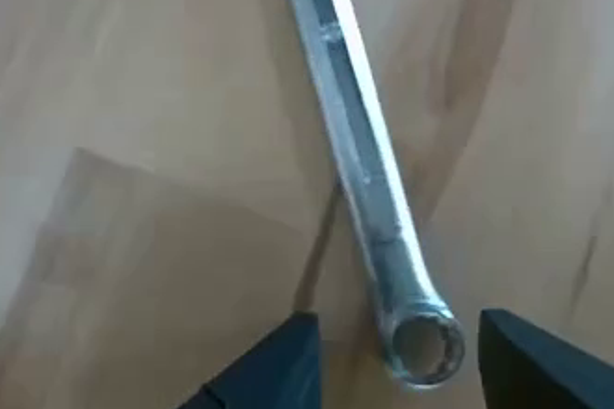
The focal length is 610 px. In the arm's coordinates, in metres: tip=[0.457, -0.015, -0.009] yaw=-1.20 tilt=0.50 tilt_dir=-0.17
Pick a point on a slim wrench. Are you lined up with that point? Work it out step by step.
Slim wrench: pixel (419, 324)
Going straight down, the gripper lands at: (412, 339)
Offset right in the image ≈ 0.001 m
Offset up in the image ≈ 0.004 m
Image right, in the arm's axes = (cos(yaw), sin(yaw)) = (cos(-1.20), sin(-1.20)) = (0.362, -0.932)
Image up, in the arm's axes = (-sin(yaw), cos(yaw)) = (0.932, 0.362)
Move = offset right × image right + offset up × image up = 0.001 × (0.362, -0.932) + 0.004 × (0.932, 0.362) = (0.004, 0.001) m
Target = tip + move = (0.457, -0.015) + (0.004, 0.001) = (0.461, -0.014) m
Length of the move = √(0.004² + 0.001²) = 0.004 m
Lined up (within 0.02 m)? 0.004 < 0.02, so yes
